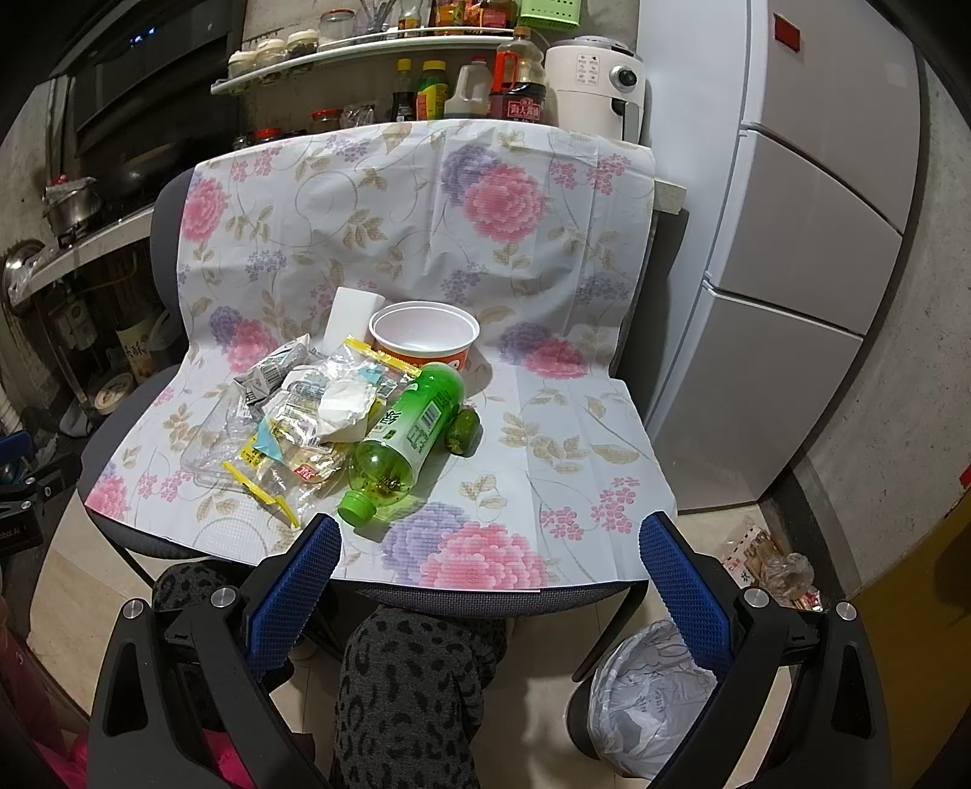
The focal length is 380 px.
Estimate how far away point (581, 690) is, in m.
0.54
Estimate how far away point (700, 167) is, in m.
0.45
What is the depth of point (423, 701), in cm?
23.8
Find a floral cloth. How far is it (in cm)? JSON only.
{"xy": [524, 226], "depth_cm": 46.9}
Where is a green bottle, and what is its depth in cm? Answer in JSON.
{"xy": [386, 461], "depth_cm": 32.6}
